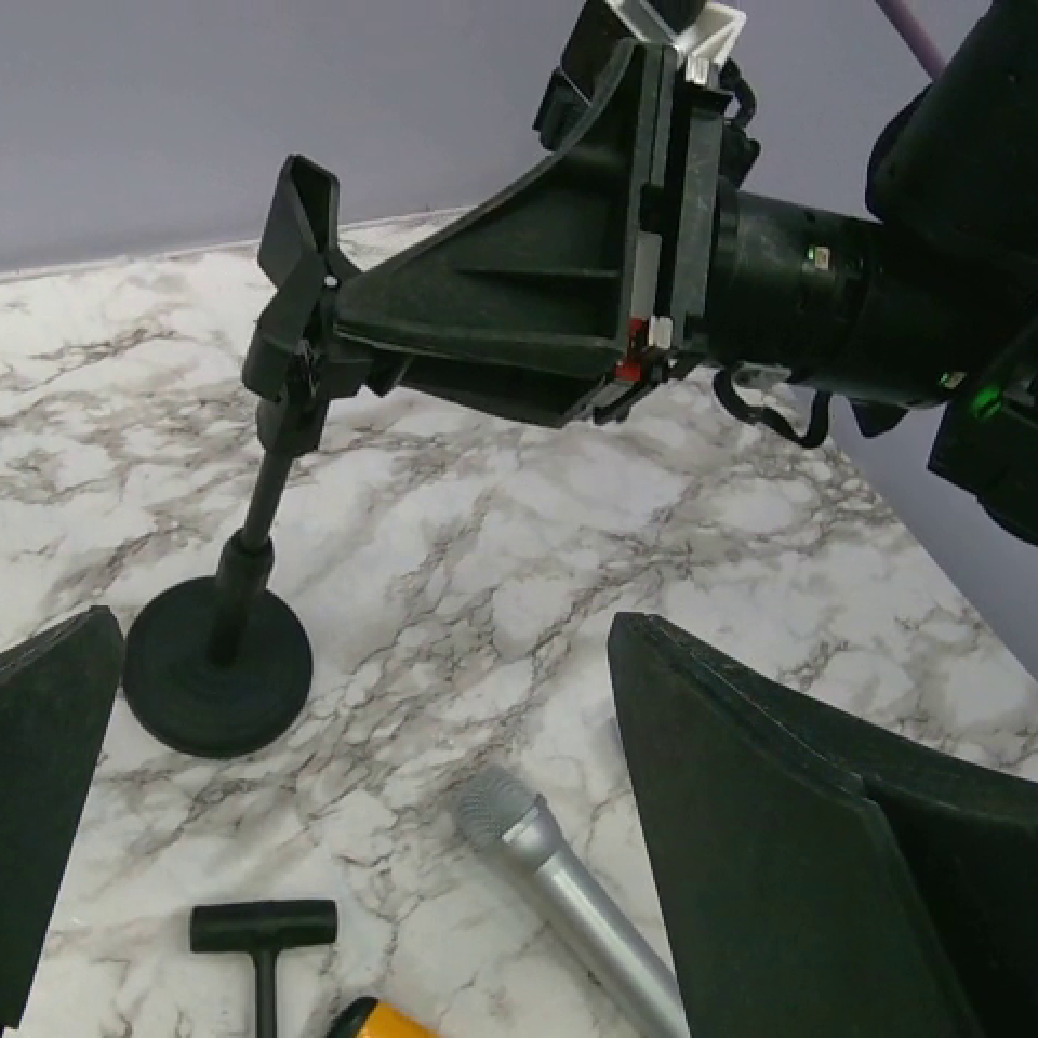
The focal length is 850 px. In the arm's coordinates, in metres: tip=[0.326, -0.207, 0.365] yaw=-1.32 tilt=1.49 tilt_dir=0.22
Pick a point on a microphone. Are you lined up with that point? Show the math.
Microphone: at (509, 820)
Going straight down, the gripper lands at: (200, 939)
Gap right in the image ≈ 0.154 m
Gap up in the image ≈ 0.061 m
Image right, in the arm's axes = (cos(yaw), sin(yaw)) = (cos(-1.32), sin(-1.32)) = (0.248, -0.969)
Image up, in the arm's axes = (-sin(yaw), cos(yaw)) = (0.969, 0.248)
Move = gap right · image right + gap up · image up = 0.154 · (0.248, -0.969) + 0.061 · (0.969, 0.248) = (0.097, -0.134) m
Goal = tip + move = (0.326, -0.207) + (0.097, -0.134) = (0.423, -0.341) m
Length of the move = √(0.097² + (-0.134)²) = 0.165 m
Lined up (within 0.02 m)? 0.165 ≥ 0.02, so no
